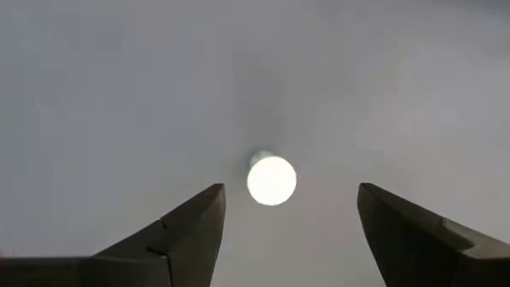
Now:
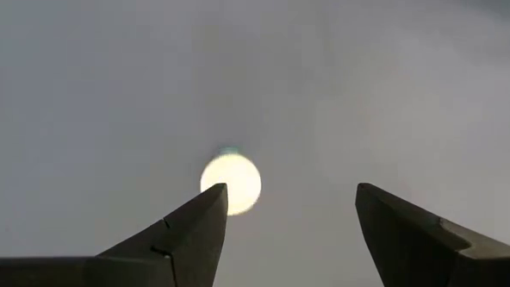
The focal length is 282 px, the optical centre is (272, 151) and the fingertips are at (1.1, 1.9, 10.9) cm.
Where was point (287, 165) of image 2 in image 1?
[314, 165]
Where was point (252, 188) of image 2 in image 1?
[286, 187]
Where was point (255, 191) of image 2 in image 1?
[289, 190]
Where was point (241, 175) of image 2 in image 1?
[278, 175]
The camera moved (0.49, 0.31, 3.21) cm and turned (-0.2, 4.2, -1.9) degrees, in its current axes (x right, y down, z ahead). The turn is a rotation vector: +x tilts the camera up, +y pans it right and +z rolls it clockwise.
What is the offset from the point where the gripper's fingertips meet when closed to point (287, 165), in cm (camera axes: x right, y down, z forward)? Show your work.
In image 1: (314, 165)
Lens distortion: small
Without the rotation = (314, 165) rotated by (0.2, -4.2, 1.9) degrees = (293, 165)
Disparity in x = 293 - 287 = 6 px, too small to triangulate
Depth by eye: about 17.7 cm
Right of the camera = (x - centre x) * depth / focal length = (287 - 272) * 17.7 / 282 = 0.9 cm
Down from the camera = (y - centre y) * depth / focal length = (165 - 151) * 17.7 / 282 = 0.9 cm
Offset = (right, down, depth) - fingertips = (0.9, 0.9, 17.7) - (1.1, 1.9, 10.9) = (-0.2, -1.0, 6.8) cm
Would closing now pinch that exact spot? no
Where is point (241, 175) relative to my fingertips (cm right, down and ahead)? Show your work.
In image 1: (278, 175)
Lens distortion: small
Without the rotation = (278, 175) rotated by (0.2, -4.2, 1.9) degrees = (257, 174)
Disparity in x = 257 - 241 = 16 px
Pixels from centre = 257 - 272 = -15 px
Depth = (focal length * move right - pixels from centre * move ahead) / disparity = (282 * 0.49 - (-15) * 3.21) / 16 = (138.18 - (-48.15)) / 16 = 186.33 / 16 = 11.6 cm
Right of the camera = (x - centre x) * depth / focal length = (241 - 272) * 11.6 / 282 = -1.3 cm
Down from the camera = (y - centre y) * depth / focal length = (175 - 151) * 11.6 / 282 = 1.0 cm
Offset = (right, down, depth) - fingertips = (-1.3, 1.0, 11.6) - (1.1, 1.9, 10.9) = (-2.4, -0.9, 0.7) cm
Would closing now pinch that exact spot? maybe
